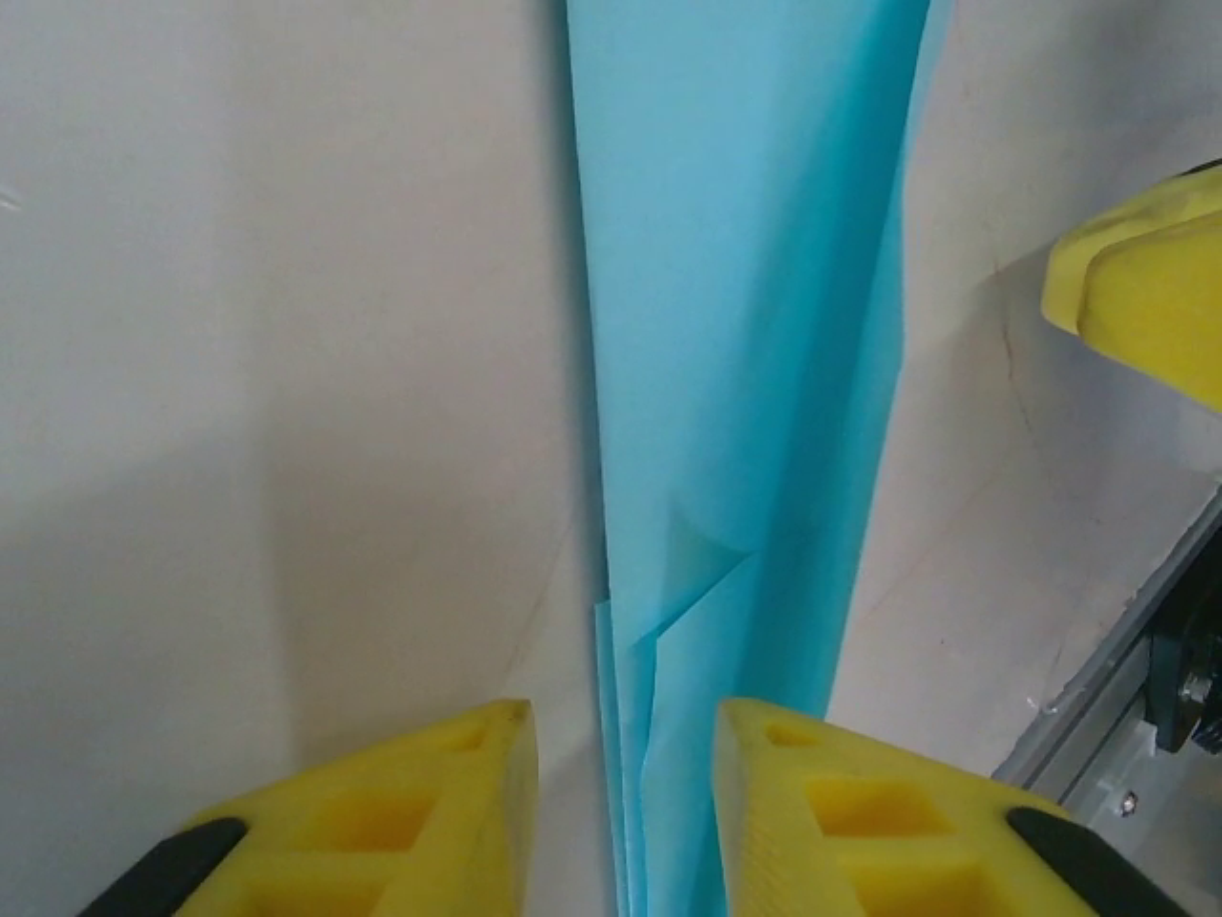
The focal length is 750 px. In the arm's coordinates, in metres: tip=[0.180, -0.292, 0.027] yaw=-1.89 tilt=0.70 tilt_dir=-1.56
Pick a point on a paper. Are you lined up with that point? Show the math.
Paper: at (739, 125)
Going straight down, the gripper lands at: (570, 698)
Error right in the image: about 0.027 m
Error up in the image: about 0.075 m
Image right, in the arm's axes = (cos(yaw), sin(yaw)) = (cos(-1.89), sin(-1.89)) = (-0.314, -0.949)
Image up, in the arm's axes = (-sin(yaw), cos(yaw)) = (0.949, -0.314)
Move = error right * image right + error up * image up = 0.027 * (-0.314, -0.949) + 0.075 * (0.949, -0.314) = (0.063, -0.049) m
Goal = tip + move = (0.180, -0.292) + (0.063, -0.049) = (0.243, -0.341) m
Distance to move = sqrt(0.063^2 + (-0.049)^2) = 0.080 m
Lined up (within 0.02 m)? 0.080 >= 0.02, so no
